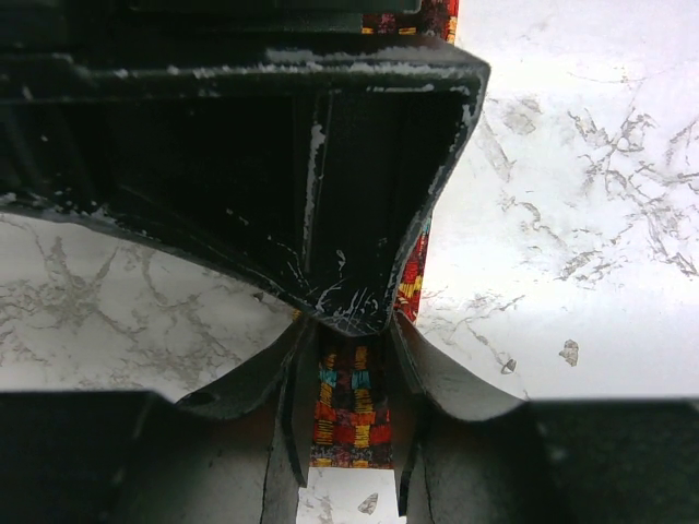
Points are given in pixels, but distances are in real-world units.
Estimate the distance that separates the spot at (534, 283) and the spot at (650, 86). Roughly is fine.
8 cm
Where along the depth axis is the spot at (180, 393), counting from the camera? Roughly is fine.
17 cm
I want to know how far the spot at (344, 508) is from the camera. Roughly is fine.
18 cm
How far away does the spot at (534, 283) sit from the point where this was shot? Roughly is fine.
16 cm
Distance of the spot at (592, 62) relative to the spot at (180, 393)? Roughly is fine.
20 cm
The spot at (650, 86) — depth? Roughly is fine.
15 cm
Which is the more faraway one, the spot at (596, 257) or the spot at (370, 319)?
the spot at (596, 257)
